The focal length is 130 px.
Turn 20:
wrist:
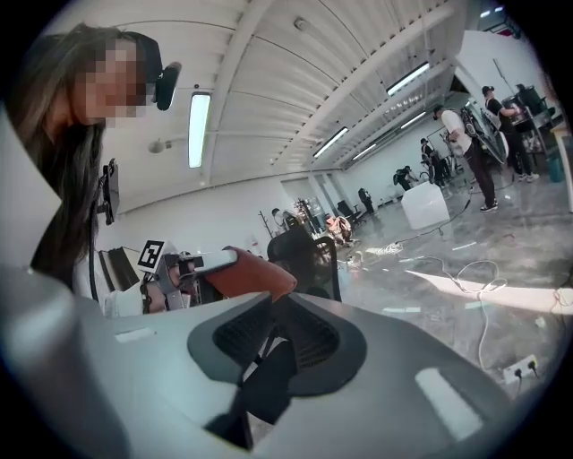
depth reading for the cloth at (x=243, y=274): 0.20 meters.
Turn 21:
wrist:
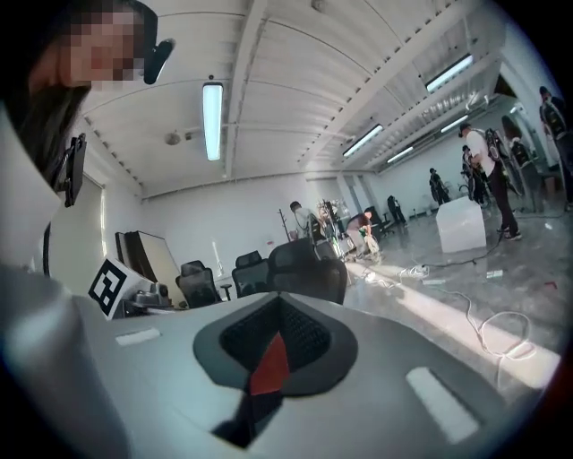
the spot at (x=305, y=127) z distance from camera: 2.28 meters.
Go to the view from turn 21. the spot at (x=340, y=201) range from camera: 4.35 meters.
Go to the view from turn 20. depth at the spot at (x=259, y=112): 1.81 meters.
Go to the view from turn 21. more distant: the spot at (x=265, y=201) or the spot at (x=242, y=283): The spot at (x=265, y=201).
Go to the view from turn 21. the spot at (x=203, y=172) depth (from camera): 2.59 meters.
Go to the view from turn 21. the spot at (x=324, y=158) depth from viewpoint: 3.71 meters.
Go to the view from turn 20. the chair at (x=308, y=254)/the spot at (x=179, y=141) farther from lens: The spot at (x=179, y=141).
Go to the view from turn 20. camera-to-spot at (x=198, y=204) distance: 2.71 meters.
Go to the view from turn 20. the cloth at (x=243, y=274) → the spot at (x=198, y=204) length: 3.16 meters.
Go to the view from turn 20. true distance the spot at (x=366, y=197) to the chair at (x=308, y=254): 5.51 meters.
